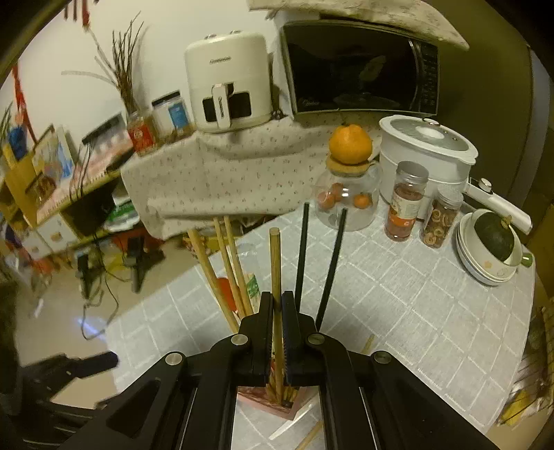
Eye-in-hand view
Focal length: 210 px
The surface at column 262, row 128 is 13.5 cm above the table.
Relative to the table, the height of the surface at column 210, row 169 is 5.1 cm.
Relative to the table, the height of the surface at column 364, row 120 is 13.6 cm.
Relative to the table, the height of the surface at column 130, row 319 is 0.0 cm.
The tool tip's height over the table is 18.7 cm.
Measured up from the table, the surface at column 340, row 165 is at 12.3 cm.
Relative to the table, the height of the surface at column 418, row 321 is 0.0 cm.
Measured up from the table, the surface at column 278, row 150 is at 6.8 cm.
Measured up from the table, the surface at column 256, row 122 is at 15.4 cm.
